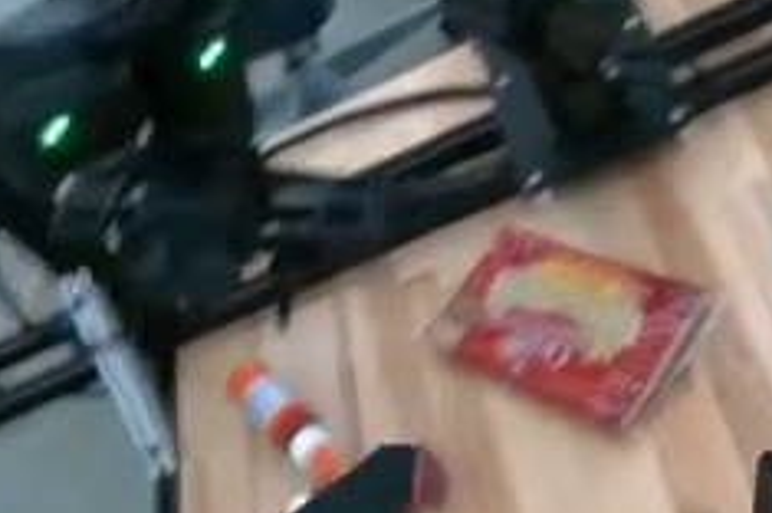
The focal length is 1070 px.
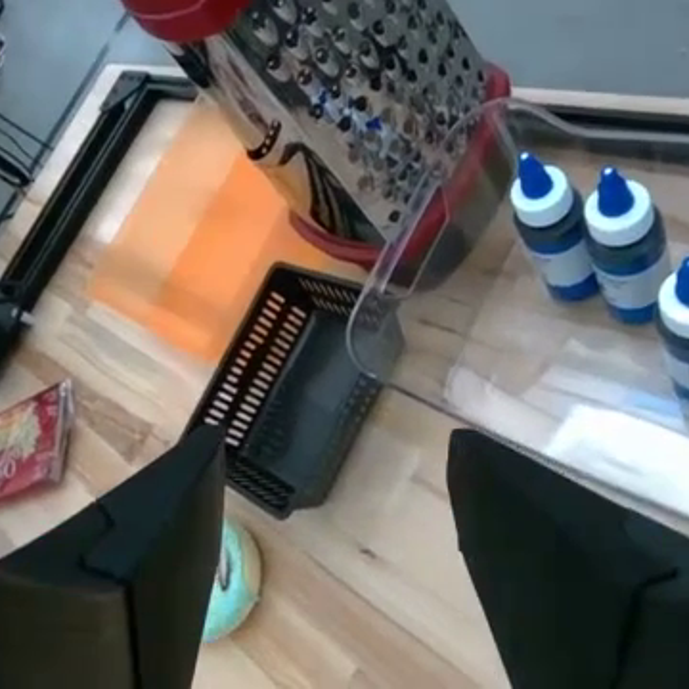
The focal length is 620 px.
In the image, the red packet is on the left.
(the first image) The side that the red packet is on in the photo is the right.
